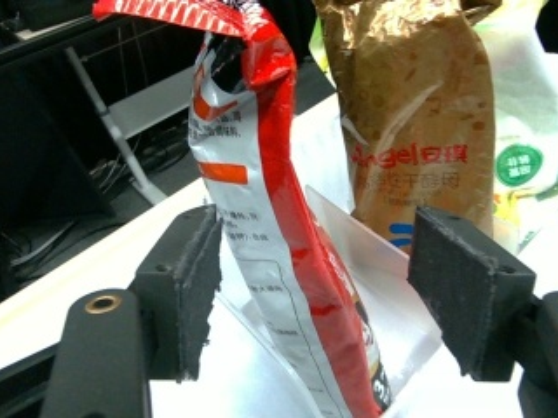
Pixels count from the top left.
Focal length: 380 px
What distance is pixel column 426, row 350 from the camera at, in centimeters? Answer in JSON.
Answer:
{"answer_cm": 22.1}
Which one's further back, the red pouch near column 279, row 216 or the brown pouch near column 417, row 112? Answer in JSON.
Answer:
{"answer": "brown pouch"}
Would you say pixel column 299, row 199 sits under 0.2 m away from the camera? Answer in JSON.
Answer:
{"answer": true}
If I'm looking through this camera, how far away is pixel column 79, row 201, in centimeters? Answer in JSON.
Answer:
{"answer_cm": 138.0}
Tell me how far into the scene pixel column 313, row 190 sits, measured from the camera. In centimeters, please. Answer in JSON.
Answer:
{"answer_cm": 25.9}
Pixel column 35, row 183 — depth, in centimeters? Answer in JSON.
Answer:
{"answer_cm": 134.4}
